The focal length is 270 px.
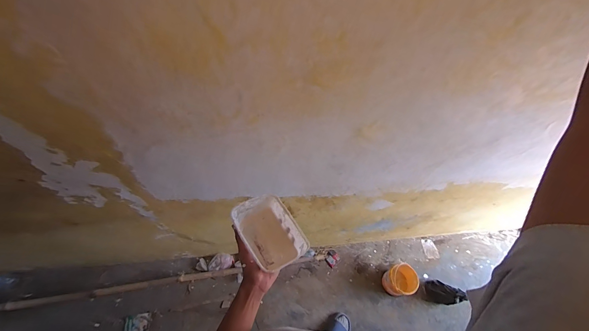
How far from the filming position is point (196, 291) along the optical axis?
4.809 ft

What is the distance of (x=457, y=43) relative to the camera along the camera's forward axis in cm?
53.7

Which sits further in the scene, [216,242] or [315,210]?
[216,242]

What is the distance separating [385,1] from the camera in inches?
17.54

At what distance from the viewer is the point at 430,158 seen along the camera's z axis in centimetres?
91.6

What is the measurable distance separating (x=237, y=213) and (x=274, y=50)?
356 millimetres

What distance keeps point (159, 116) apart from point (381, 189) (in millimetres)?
849

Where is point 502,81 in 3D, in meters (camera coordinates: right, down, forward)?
(0.499, -0.202, 0.642)

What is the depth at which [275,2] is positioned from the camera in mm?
431

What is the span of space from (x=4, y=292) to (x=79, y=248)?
16.18 inches

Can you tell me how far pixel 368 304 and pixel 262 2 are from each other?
5.309 ft

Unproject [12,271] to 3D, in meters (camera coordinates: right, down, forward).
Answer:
(-1.372, 0.514, 1.300)

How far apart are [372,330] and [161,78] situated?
161.1 centimetres

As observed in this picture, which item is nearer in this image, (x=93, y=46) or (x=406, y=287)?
(x=93, y=46)

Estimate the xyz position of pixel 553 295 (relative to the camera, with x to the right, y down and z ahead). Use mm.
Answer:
(152, 76, 158)

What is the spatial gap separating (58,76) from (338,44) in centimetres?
52.7

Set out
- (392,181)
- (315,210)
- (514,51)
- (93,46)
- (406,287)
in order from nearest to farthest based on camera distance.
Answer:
1. (93,46)
2. (514,51)
3. (392,181)
4. (315,210)
5. (406,287)

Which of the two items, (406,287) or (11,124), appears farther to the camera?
(406,287)

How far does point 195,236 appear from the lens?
126.5 cm

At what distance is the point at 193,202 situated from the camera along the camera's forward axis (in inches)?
38.51

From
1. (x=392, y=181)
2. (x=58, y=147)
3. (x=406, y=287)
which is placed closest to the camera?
(x=58, y=147)

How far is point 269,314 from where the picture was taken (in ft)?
4.763

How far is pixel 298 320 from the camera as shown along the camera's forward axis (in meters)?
1.459
